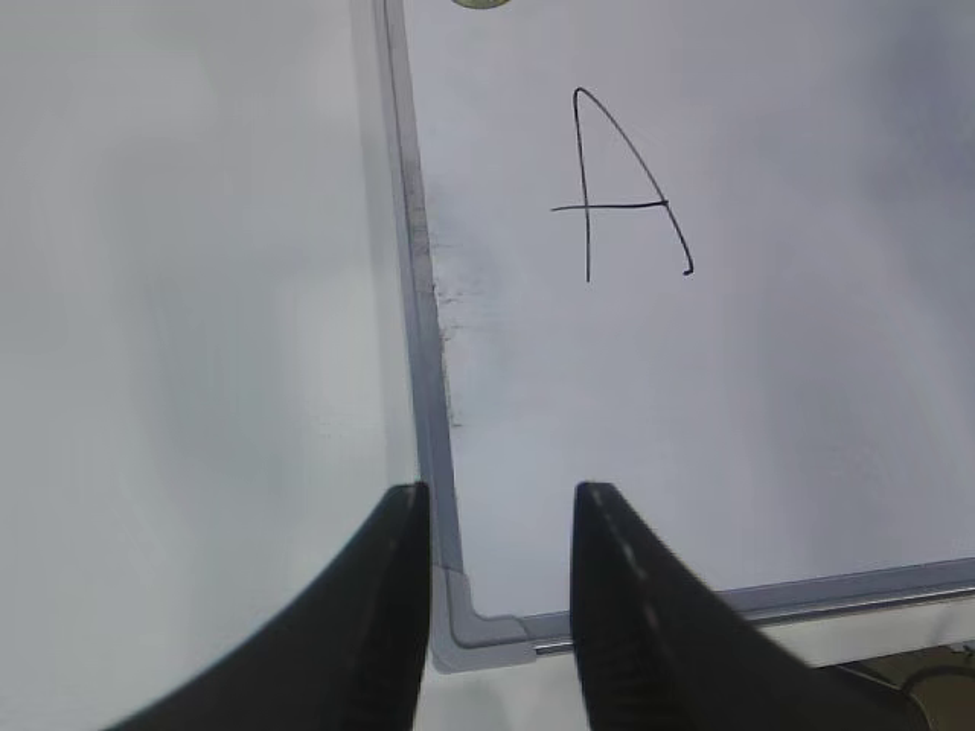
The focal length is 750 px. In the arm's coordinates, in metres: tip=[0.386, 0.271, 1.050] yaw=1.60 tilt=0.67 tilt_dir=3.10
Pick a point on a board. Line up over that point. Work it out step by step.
Board: pixel (526, 396)
Going straight down, the gripper lands at: (463, 570)
Offset right in the image: about 0.030 m
Offset up in the image: about 0.084 m
Image right, in the arm's axes = (cos(yaw), sin(yaw)) = (cos(1.60), sin(1.60)) = (-0.029, 1.000)
Image up, in the arm's axes = (-sin(yaw), cos(yaw)) = (-1.000, -0.029)
Move = offset right * image right + offset up * image up = 0.030 * (-0.029, 1.000) + 0.084 * (-1.000, -0.029) = (-0.085, 0.028) m
New position = tip + move = (0.386, 0.271) + (-0.085, 0.028) = (0.301, 0.299) m
Length of the move = sqrt((-0.085)^2 + 0.028^2) = 0.089 m
Lined up to begin with (within 0.02 m)? 0.089 >= 0.02, so no
